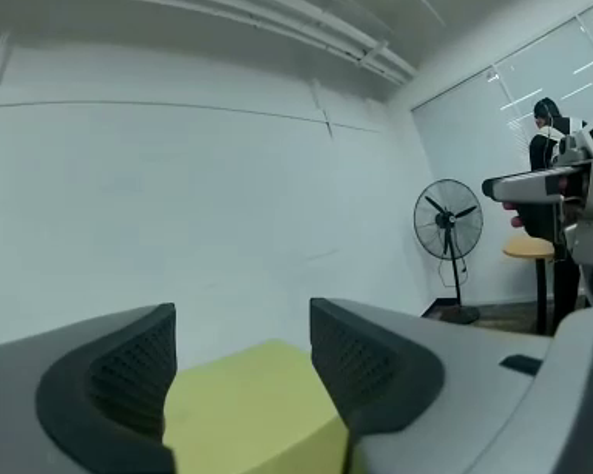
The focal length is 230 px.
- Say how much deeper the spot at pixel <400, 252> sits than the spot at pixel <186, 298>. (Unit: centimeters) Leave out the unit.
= 133.8
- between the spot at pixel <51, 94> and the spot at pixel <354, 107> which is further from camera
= spot at pixel <354, 107>
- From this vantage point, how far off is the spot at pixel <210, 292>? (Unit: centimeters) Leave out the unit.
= 115.5
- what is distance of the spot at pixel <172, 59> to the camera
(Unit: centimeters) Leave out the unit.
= 110.1
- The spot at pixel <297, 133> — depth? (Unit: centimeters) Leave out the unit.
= 170.6
